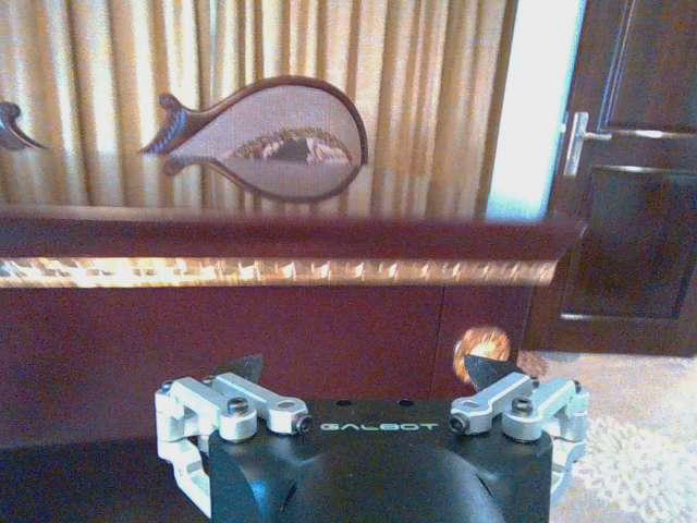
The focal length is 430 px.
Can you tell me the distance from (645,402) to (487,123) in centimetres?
163.7

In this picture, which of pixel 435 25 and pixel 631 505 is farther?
pixel 435 25

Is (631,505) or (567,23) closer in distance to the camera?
(631,505)

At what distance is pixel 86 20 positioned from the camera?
1922mm

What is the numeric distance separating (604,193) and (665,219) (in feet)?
0.936

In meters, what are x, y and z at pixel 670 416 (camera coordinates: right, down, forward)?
(1.102, 0.511, 1.423)

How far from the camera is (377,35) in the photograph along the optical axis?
2.228 meters

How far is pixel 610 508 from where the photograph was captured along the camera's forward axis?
41.31 inches

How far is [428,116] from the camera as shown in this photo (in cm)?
238.7

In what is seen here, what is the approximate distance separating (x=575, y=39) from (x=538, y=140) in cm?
38.1

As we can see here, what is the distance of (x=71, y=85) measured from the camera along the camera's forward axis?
1.978m

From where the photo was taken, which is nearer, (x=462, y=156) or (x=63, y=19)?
(x=63, y=19)

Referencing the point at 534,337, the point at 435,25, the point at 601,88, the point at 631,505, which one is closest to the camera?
the point at 631,505

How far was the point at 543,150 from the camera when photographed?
1750mm

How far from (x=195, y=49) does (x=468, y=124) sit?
152.4 centimetres

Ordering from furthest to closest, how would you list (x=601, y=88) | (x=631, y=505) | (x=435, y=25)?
1. (x=435, y=25)
2. (x=601, y=88)
3. (x=631, y=505)

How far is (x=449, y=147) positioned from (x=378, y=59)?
0.636m

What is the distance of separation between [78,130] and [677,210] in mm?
2672

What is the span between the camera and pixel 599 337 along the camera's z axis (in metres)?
1.804

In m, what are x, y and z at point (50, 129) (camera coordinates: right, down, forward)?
(-1.399, -0.651, 2.020)

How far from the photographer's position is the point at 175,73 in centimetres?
204.8

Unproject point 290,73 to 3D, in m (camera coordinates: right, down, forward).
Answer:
(-0.274, -0.990, 2.193)

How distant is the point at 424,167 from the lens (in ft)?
8.027
